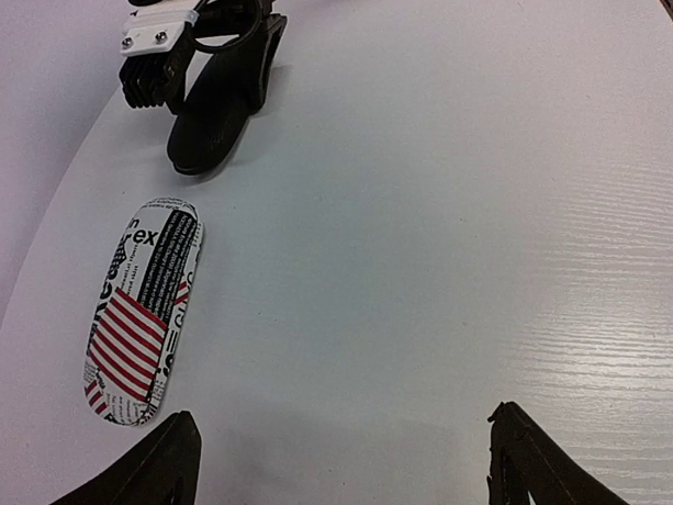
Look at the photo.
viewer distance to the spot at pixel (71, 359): 10.4 in
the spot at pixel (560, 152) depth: 7.4 in
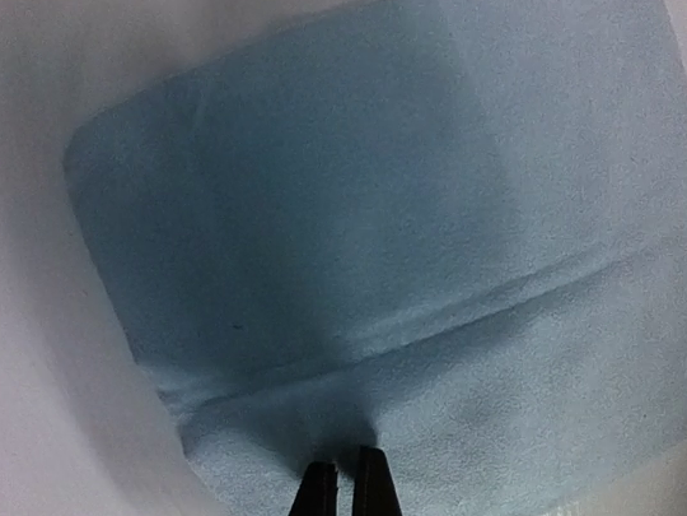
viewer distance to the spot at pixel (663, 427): 3.8 in
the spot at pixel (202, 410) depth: 3.5 in
